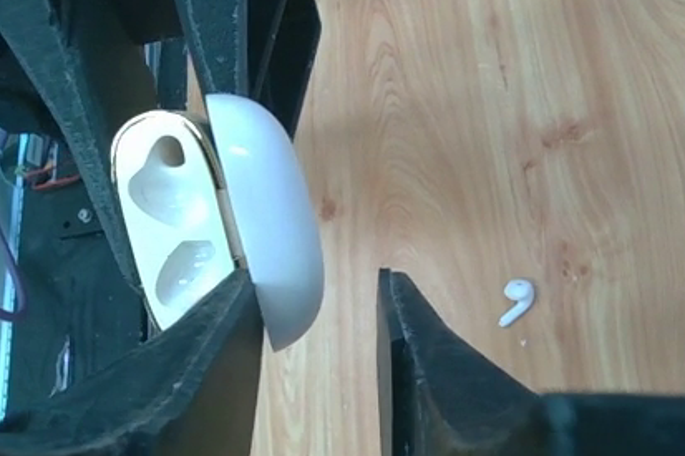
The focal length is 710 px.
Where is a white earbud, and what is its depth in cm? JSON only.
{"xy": [521, 289], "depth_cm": 44.1}
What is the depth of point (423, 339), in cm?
10.1
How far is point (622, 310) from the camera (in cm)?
42.8
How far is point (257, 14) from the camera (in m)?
0.17
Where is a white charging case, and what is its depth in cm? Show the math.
Pixel: (214, 191)
Edges: (133, 251), (311, 204)
Apparent size = sqrt((311 - 133)^2 + (251 - 204)^2) = 184 px
Real size: about 3.9 cm
Depth = focal length * real size / apparent size = 710 * 3.9 / 184 = 15.0 cm
